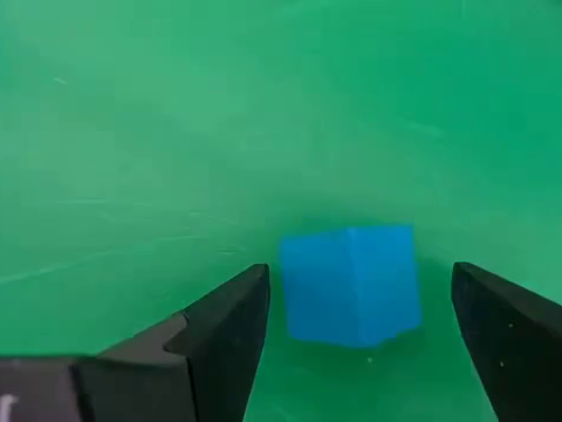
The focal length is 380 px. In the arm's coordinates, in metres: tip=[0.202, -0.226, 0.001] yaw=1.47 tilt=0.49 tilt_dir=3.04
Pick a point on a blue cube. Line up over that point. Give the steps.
Blue cube: pixel (349, 285)
Where the gripper would land: (357, 277)
Error right in the picture ≈ -0.003 m
Error up in the picture ≈ -0.001 m
Picture right, in the arm's axes = (cos(yaw), sin(yaw)) = (cos(1.47), sin(1.47)) = (0.101, 0.995)
Picture up, in the arm's axes = (-sin(yaw), cos(yaw)) = (-0.995, 0.101)
Move = error right × picture right + error up × picture up = -0.003 × (0.101, 0.995) + (-0.001) × (-0.995, 0.101) = (0.001, -0.003) m
Target = tip + move = (0.202, -0.226) + (0.001, -0.003) = (0.203, -0.229) m
Length of the move = √(0.001² + (-0.003)²) = 0.003 m
Already lined up (within 0.02 m)? 0.003 < 0.02, so yes
